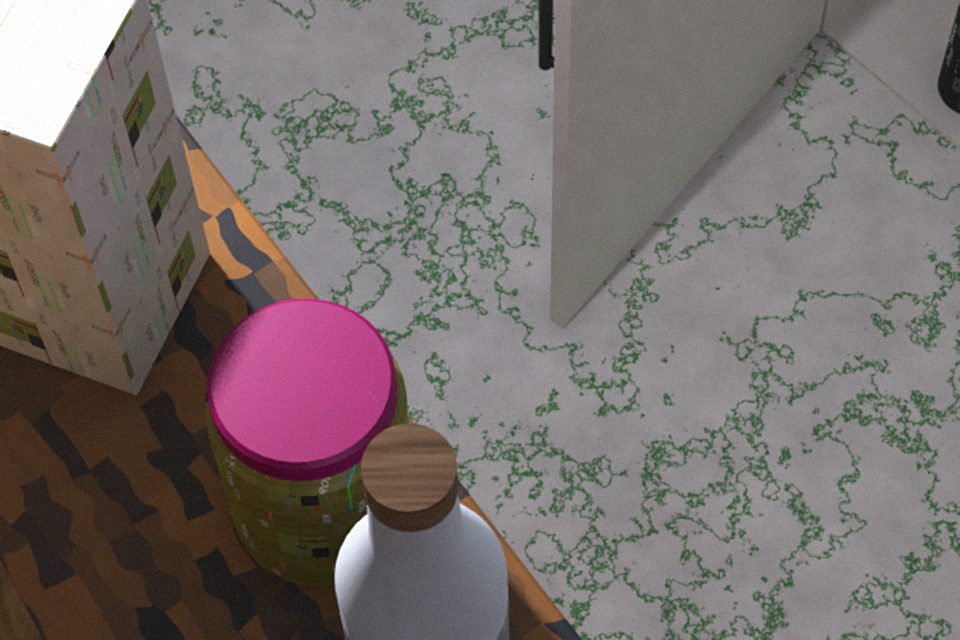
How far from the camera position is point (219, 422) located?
87.3 centimetres

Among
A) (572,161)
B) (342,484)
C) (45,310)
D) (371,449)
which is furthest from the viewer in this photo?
(572,161)

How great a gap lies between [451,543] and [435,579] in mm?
18

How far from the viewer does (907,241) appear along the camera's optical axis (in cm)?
212.0

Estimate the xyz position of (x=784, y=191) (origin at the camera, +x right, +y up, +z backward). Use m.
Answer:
(0.276, 0.116, -2.146)

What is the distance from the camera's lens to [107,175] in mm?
891

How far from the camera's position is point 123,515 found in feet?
3.23

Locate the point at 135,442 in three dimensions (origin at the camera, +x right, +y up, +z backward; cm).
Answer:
(-14.5, -5.2, -100.0)

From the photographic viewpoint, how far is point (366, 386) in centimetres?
87.8

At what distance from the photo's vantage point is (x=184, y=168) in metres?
0.97

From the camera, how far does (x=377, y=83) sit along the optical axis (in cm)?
220.8

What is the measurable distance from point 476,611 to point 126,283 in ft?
0.76

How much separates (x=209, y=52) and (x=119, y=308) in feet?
4.28

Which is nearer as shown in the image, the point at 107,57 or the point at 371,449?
the point at 371,449

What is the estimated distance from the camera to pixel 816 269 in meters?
2.11

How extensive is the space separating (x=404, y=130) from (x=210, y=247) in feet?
3.78
